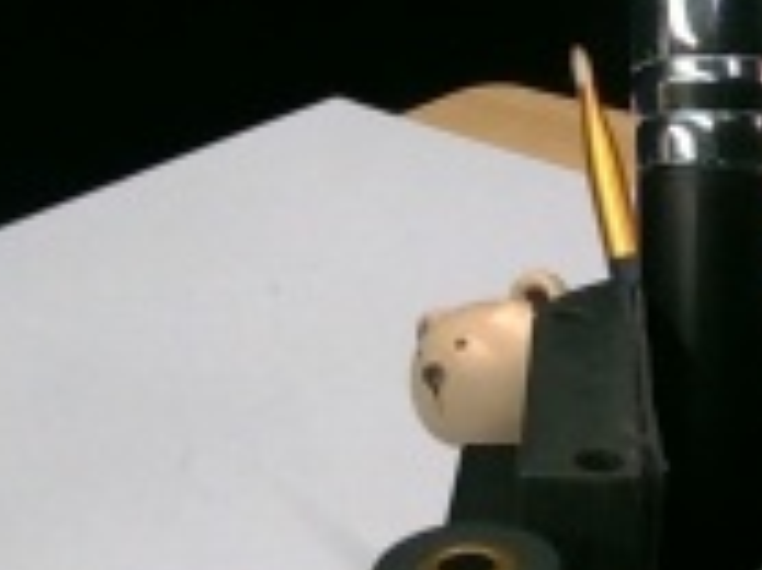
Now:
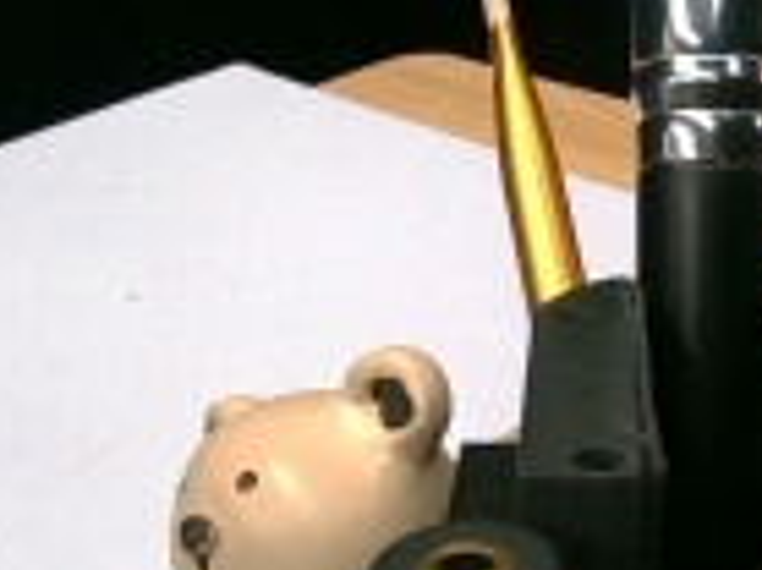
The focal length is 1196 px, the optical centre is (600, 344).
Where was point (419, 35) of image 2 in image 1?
[487, 67]
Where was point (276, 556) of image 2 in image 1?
[486, 390]
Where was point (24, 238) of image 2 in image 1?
[179, 247]
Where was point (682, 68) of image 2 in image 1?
moved
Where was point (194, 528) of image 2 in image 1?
[438, 378]
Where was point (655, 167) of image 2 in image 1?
on the gripper
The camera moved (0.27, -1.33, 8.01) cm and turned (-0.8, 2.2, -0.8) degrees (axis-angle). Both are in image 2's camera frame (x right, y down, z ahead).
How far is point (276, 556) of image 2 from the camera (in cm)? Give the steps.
In image 1: (486, 390)
Lens distortion: small
Corrected for the turn = (486, 390) rotated by (0.8, -2.2, 0.8) degrees = (439, 372)
Disparity in y = 372 - 556 = -184 px
Pixels from centre = 372 - 344 = 28 px
Depth = (focal length * move down - pixels from centre * move ahead) / disparity = (1196 * (-1.33) - 28 * 8.01) / (-184) = (-1590.68 - 224.28) / (-184) = -1814.96 / (-184) = 9.9 cm
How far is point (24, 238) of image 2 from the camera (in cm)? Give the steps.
In image 1: (179, 247)
Lens distortion: small
Corrected for the turn = (179, 247) rotated by (0.8, -2.2, 0.8) degrees = (128, 222)
Disparity in x = 128 - 24 = 104 px
Pixels from centre = 128 - 600 = -472 px
Depth = (focal length * move right - pixels from centre * move ahead) / disparity = (1196 * 0.27 - (-472) * 8.01) / 104 = (322.92 - (-3780.72)) / 104 = 4103.64 / 104 = 39.5 cm
